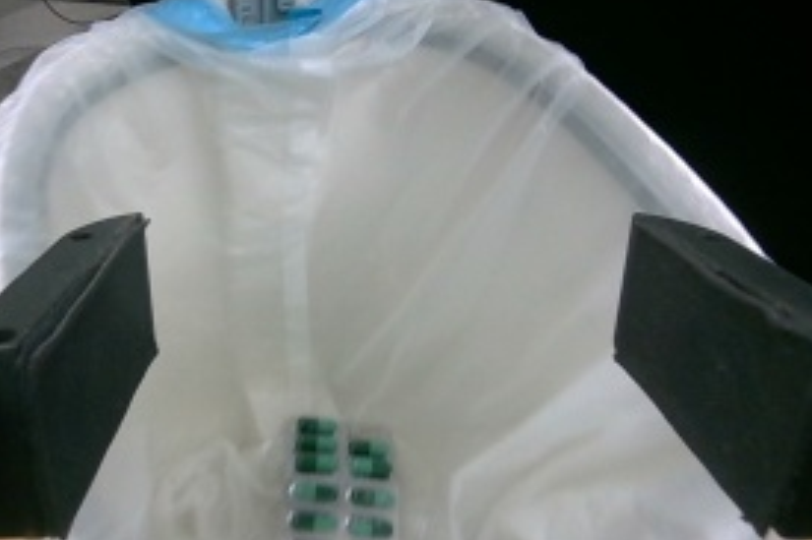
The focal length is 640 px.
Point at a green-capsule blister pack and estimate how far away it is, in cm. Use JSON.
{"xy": [341, 491], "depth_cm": 31.1}
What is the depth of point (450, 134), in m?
0.25
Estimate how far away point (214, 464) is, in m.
0.32
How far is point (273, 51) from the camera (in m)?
0.22
